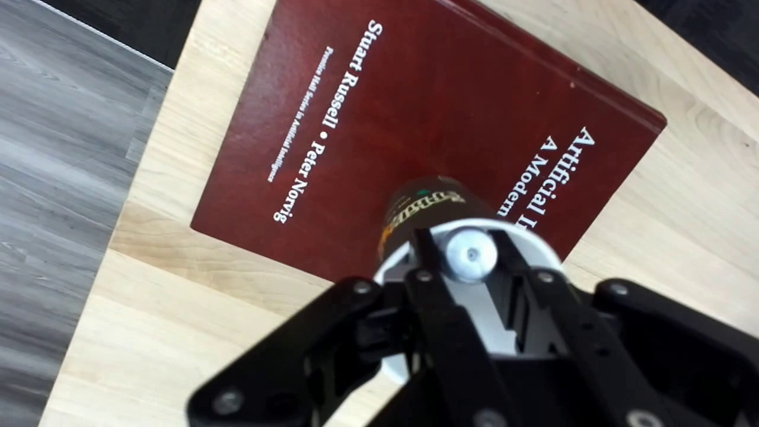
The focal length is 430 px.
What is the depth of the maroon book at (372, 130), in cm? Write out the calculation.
Real span ≈ 23.9 cm
Edge pixels: (247, 82), (596, 216)
Span in the image = √((596 − 247)² + (216 − 82)²) = 374 px
Depth = focal length × real span ÷ span in the image = 430 × 23.9 ÷ 374 = 27.5 cm
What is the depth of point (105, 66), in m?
1.05
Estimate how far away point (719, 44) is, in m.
1.15
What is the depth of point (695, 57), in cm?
29.5
